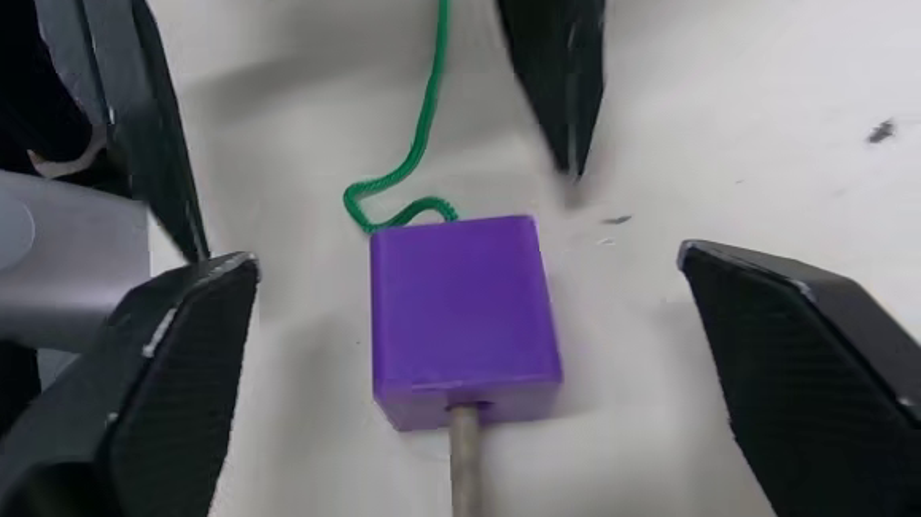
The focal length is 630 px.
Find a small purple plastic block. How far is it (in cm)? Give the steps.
Location: (463, 317)
Edge pixels: (453, 223), (470, 401)
Apparent span = √((470 − 453)² + (401 − 223)²) = 179 px
Physical span ≈ 2.9 cm
Distance = focal length × physical span / apparent span = 630 × 2.9 / 179 = 10.2 cm
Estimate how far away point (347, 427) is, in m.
0.117
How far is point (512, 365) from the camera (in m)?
0.095
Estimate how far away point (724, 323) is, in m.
0.091
